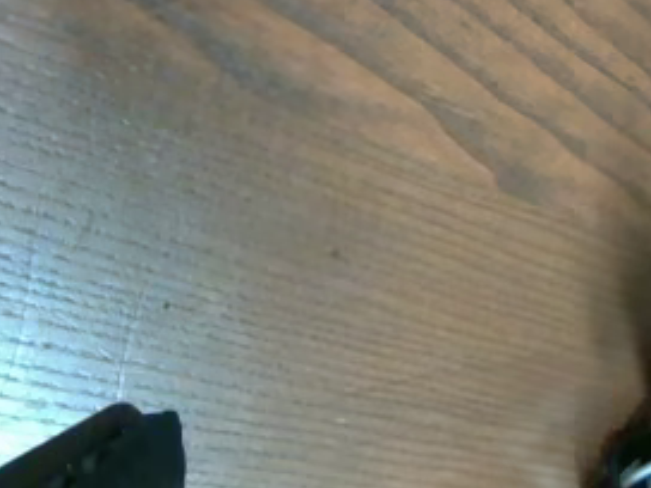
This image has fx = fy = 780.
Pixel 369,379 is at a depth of 0.245 m.
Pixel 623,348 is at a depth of 0.279 m.
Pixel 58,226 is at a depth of 0.200 m.
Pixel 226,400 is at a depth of 0.232 m.
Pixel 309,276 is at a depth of 0.226 m.
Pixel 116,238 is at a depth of 0.205 m.
